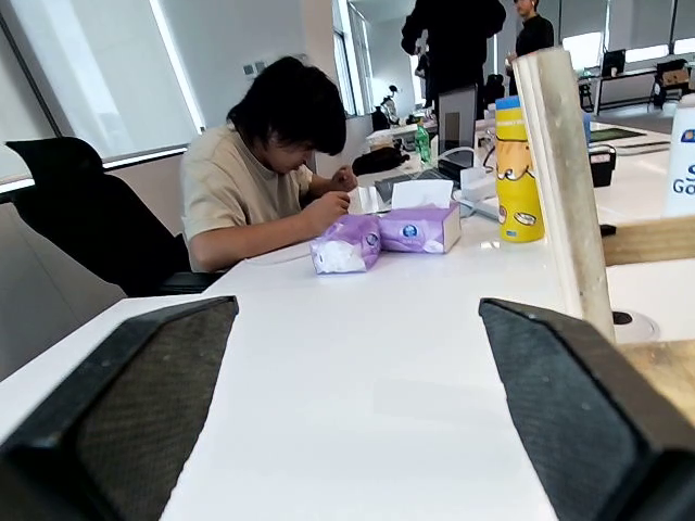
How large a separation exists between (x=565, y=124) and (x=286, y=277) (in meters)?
0.495

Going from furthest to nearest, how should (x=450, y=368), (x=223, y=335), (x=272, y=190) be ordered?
(x=272, y=190) → (x=450, y=368) → (x=223, y=335)

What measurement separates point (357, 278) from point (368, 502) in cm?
35.1

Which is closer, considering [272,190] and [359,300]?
[359,300]

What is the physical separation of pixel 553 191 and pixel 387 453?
0.200 meters

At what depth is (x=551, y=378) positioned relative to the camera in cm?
6.4

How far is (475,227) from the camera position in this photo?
641 millimetres

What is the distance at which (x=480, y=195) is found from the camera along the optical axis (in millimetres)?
681

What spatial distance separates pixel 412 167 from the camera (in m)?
1.293

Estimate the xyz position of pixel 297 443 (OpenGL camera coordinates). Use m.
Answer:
(-0.046, -0.127, -0.263)

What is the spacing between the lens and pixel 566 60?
14.2cm

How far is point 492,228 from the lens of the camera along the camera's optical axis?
2.030 feet

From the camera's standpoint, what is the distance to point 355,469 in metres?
0.235

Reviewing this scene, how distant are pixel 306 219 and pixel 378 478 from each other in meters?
0.589

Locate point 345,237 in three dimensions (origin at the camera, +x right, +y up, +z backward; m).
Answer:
(-0.014, 0.078, -0.545)

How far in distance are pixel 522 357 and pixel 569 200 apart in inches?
4.64

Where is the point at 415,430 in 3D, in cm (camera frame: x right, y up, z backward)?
(4.7, -11.3, -25.4)

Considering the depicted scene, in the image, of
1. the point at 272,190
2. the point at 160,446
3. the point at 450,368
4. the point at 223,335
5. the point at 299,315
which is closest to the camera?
the point at 160,446

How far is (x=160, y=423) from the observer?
0.063 metres

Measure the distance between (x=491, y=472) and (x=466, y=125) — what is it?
906mm

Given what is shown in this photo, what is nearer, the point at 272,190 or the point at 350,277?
the point at 350,277

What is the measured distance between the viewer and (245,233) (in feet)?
2.344

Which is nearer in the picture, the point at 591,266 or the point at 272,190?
the point at 591,266
